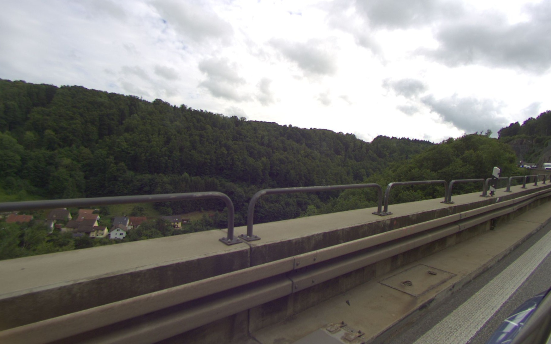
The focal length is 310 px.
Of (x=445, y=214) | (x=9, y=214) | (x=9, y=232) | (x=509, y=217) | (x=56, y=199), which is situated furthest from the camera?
(x=9, y=232)

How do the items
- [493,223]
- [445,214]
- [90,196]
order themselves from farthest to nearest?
[493,223] → [445,214] → [90,196]

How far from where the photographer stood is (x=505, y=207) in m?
7.55

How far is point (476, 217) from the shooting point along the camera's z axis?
5.91m

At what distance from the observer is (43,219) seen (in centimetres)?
1467

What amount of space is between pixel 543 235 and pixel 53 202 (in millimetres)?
9188

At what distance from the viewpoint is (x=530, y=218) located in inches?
342

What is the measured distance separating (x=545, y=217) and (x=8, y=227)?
19.6 meters

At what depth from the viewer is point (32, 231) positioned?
14.2 meters

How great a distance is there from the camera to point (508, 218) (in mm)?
8255

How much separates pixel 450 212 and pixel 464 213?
22 centimetres

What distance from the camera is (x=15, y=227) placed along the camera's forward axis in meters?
14.6

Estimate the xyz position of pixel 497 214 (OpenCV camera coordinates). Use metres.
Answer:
(4.78, 0.89, 6.97)

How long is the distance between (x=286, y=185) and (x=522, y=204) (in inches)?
334

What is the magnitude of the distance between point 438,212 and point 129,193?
15.6ft

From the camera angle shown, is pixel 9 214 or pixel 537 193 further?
pixel 9 214

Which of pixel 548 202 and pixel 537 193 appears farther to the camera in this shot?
pixel 548 202

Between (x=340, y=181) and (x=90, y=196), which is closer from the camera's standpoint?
(x=90, y=196)

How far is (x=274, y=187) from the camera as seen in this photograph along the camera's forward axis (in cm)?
284

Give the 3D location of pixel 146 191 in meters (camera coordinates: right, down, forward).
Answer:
(-0.85, 0.13, 2.02)

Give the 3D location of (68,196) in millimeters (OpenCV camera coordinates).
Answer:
(-1170, 134, 1727)

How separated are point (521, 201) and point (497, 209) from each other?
2674 millimetres

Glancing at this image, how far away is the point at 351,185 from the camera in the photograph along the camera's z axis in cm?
355
